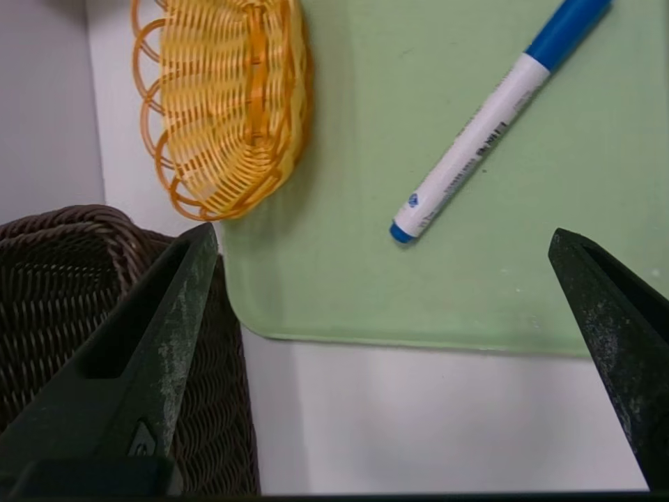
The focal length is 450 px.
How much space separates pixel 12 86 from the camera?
36.2 centimetres

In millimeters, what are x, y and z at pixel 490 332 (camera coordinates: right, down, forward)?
(79, 42, 225)

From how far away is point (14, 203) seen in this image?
0.359 metres

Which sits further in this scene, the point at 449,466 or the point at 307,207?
the point at 307,207

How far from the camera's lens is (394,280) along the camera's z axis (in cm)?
25.4

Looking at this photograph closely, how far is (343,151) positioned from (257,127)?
59 millimetres

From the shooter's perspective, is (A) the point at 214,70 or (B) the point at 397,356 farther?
(A) the point at 214,70

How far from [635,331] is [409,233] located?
0.499 ft

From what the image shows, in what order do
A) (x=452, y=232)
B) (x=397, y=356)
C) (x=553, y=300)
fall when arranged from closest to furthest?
(x=553, y=300) < (x=452, y=232) < (x=397, y=356)

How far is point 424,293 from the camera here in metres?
0.244

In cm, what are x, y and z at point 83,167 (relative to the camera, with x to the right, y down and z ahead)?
(-22.1, -7.4, 40.4)

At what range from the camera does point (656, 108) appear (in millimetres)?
179

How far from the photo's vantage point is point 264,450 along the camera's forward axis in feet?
1.072

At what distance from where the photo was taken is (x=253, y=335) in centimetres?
32.5

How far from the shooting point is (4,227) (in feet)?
0.971

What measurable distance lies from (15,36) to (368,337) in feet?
1.200

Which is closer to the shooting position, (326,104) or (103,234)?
(103,234)

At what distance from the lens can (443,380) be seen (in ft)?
0.801

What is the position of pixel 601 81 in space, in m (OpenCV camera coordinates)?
(0.117, -0.074, 0.190)

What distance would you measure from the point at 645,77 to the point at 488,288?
114mm

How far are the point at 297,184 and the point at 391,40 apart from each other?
101 mm

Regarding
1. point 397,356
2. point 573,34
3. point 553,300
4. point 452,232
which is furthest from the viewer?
point 397,356

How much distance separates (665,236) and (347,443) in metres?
0.211
